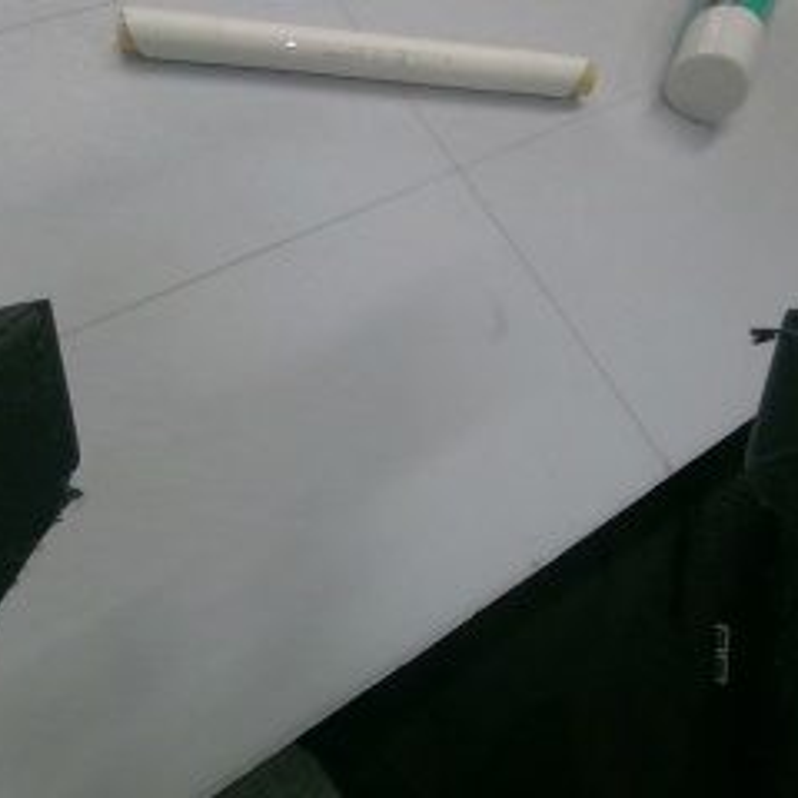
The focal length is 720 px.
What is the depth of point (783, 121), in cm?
25.6
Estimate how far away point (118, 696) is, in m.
0.149
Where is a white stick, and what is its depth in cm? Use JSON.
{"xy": [390, 64], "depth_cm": 21.8}
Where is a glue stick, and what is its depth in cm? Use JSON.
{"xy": [723, 41], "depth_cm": 22.7}
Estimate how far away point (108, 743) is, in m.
0.145
